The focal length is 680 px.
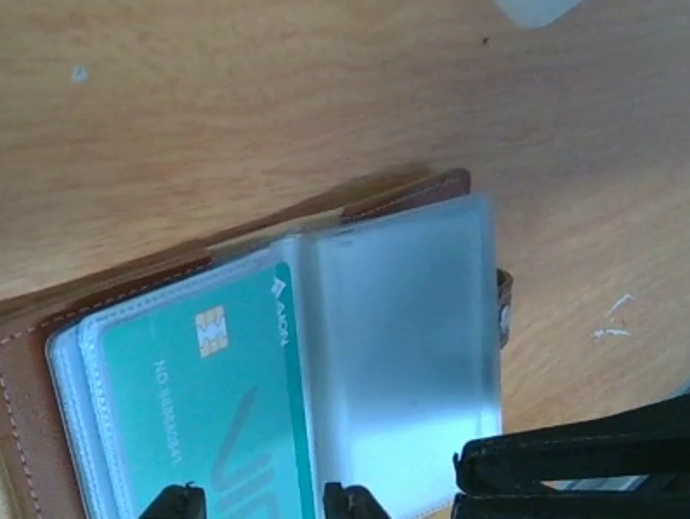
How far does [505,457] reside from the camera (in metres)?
0.169

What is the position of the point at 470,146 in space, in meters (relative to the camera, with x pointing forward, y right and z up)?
(0.238, 0.042, 0.038)

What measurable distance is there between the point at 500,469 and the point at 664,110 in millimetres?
251

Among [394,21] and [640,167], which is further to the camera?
[640,167]

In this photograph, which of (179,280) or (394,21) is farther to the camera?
(394,21)

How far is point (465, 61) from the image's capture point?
227 millimetres

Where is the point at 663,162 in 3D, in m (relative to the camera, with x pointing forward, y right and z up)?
(0.366, 0.160, 0.049)

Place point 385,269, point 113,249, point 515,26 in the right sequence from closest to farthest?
point 113,249, point 385,269, point 515,26

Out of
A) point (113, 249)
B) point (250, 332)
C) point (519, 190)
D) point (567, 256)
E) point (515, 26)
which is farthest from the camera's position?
point (567, 256)

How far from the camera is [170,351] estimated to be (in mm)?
149

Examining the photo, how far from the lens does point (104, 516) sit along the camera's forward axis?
0.143 meters

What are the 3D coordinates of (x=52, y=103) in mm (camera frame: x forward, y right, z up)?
(129, -58, 31)

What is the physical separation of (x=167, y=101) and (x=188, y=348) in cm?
5.6

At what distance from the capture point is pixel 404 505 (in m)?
0.210

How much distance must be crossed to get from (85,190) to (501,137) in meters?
0.160

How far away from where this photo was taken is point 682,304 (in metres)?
0.433

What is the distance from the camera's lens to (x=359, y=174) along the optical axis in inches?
7.84

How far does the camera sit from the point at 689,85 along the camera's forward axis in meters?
0.371

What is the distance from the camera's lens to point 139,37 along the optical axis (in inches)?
5.53

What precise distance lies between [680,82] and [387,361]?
10.05 inches

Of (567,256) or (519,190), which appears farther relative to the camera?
(567,256)

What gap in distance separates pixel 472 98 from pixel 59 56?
0.471ft

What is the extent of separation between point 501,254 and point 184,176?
5.83 inches
